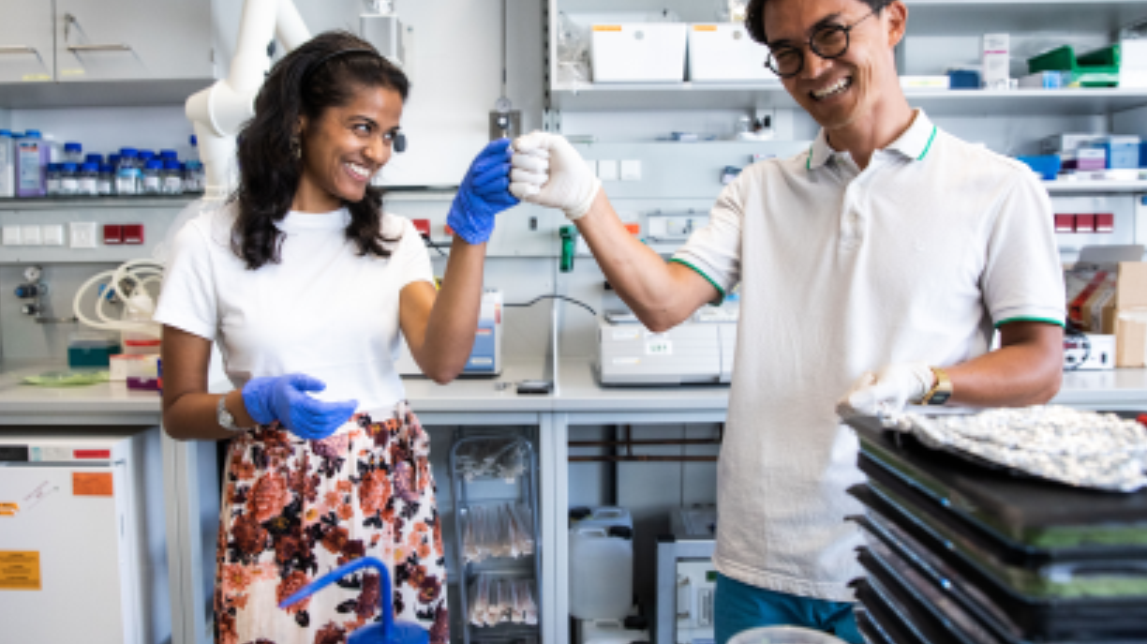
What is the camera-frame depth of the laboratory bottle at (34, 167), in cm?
252.5
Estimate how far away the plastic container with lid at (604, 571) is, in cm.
228.9
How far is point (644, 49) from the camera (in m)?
2.22
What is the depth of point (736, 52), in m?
2.23
